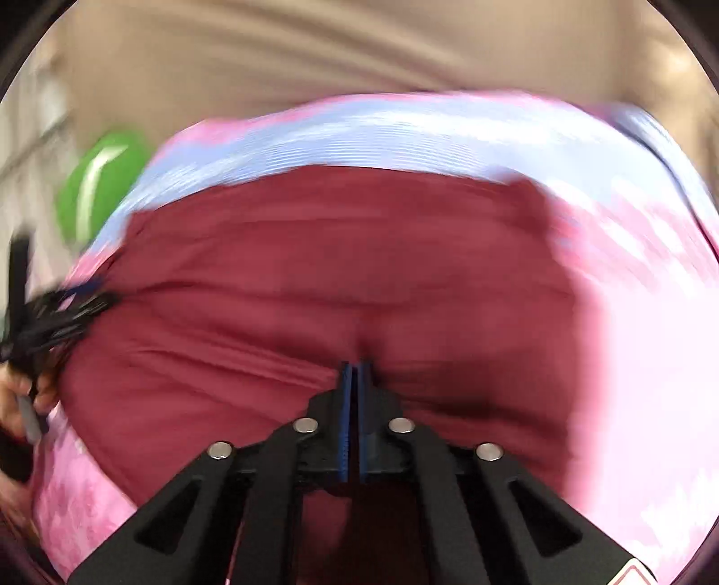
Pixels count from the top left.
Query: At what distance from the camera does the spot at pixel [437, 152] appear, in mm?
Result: Approx. 267 millimeters
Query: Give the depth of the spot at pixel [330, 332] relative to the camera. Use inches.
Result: Approx. 5.0 inches
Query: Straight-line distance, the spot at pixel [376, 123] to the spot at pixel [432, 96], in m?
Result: Approx. 0.120 meters
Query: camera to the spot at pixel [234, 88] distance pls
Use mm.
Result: Approx. 401 millimeters
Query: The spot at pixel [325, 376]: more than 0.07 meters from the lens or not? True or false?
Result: True
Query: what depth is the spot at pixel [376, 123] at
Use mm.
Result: Approx. 320 millimeters
